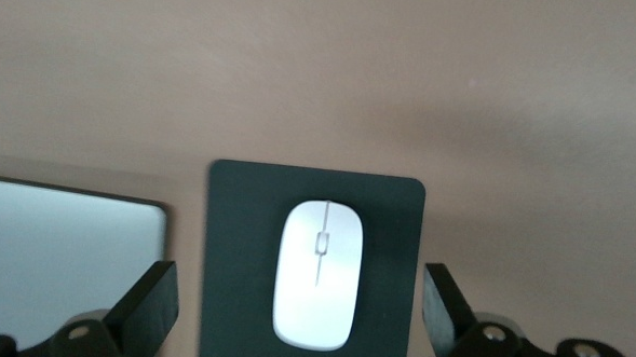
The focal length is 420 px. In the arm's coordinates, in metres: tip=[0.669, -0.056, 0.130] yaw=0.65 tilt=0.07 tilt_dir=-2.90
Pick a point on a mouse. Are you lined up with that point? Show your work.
Mouse: pixel (321, 244)
Going straight down, the gripper lands at: (324, 205)
Offset right in the image ≈ -0.003 m
Offset up in the image ≈ -0.028 m
Image right, in the arm's axes = (cos(yaw), sin(yaw)) = (cos(0.65), sin(0.65)) = (0.796, 0.605)
Image up, in the arm's axes = (-sin(yaw), cos(yaw)) = (-0.605, 0.796)
Move = offset right · image right + offset up · image up = -0.003 · (0.796, 0.605) + (-0.028) · (-0.605, 0.796) = (0.015, -0.024) m
Goal = tip + move = (0.669, -0.056) + (0.015, -0.024) = (0.684, -0.080) m
Length of the move = √(0.015² + (-0.024)²) = 0.028 m
Lined up (within 0.02 m)? 0.028 ≥ 0.02, so no
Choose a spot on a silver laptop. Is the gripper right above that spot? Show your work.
Silver laptop: pixel (62, 251)
Going straight down, the gripper lands at: (324, 205)
Offset right in the image ≈ -0.202 m
Offset up in the image ≈ -0.038 m
Image right, in the arm's axes = (cos(yaw), sin(yaw)) = (cos(0.65), sin(0.65)) = (0.796, 0.605)
Image up, in the arm's axes = (-sin(yaw), cos(yaw)) = (-0.605, 0.796)
Move = offset right · image right + offset up · image up = -0.202 · (0.796, 0.605) + (-0.038) · (-0.605, 0.796) = (-0.138, -0.152) m
Goal = tip + move = (0.669, -0.056) + (-0.138, -0.152) = (0.531, -0.208) m
Length of the move = √((-0.138)² + (-0.152)²) = 0.205 m
Lined up (within 0.02 m)? 0.205 ≥ 0.02, so no
